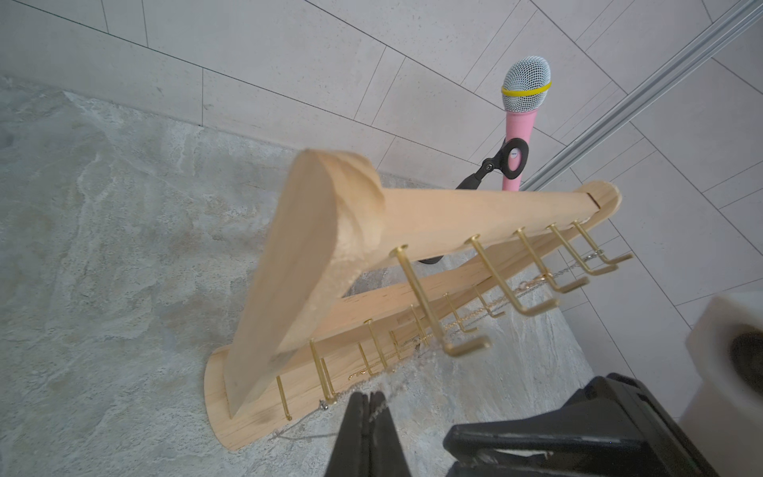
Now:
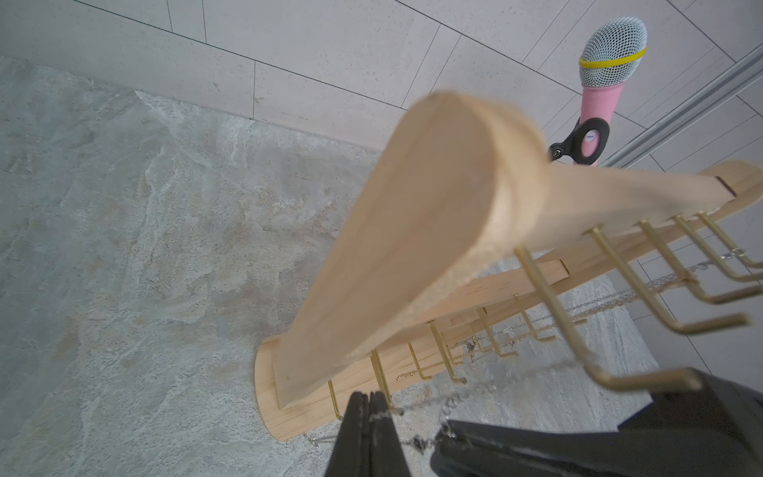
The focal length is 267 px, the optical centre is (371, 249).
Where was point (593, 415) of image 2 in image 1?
[528, 397]
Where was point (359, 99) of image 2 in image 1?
[313, 110]
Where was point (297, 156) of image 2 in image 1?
[250, 165]
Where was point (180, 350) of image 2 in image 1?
[119, 367]
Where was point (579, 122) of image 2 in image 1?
[505, 140]
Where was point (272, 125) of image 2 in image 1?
[223, 133]
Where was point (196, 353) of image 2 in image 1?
[138, 368]
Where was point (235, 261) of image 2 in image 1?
[181, 272]
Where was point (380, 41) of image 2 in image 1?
[331, 57]
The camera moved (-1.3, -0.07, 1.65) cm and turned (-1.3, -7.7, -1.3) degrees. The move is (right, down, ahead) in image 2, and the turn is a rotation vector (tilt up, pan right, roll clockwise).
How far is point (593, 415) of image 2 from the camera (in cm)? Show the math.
Same point in image 1: (528, 397)
Lens distortion: small, but non-square pixels can throw off triangulation
Depth by eye ~ 38.5 cm
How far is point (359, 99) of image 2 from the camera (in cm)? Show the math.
Same point in image 1: (313, 110)
Lens distortion: small, but non-square pixels can throw off triangulation
Depth by eye ~ 42.9 cm
